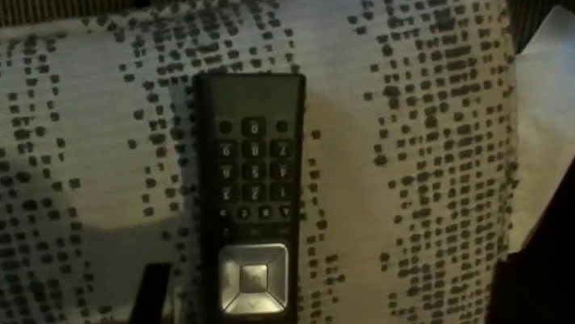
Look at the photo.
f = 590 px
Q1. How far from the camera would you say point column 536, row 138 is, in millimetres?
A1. Looks like 465 mm.

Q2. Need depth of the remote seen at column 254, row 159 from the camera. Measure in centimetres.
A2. That's 26.9 cm.

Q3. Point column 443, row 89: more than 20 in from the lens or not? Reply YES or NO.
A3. NO.

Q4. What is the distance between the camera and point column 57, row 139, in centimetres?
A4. I'd estimate 27.2 cm.

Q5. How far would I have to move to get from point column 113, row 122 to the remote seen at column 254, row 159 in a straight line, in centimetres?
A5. It's about 7.0 cm.

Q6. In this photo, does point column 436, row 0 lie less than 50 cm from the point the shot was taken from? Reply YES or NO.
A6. YES.

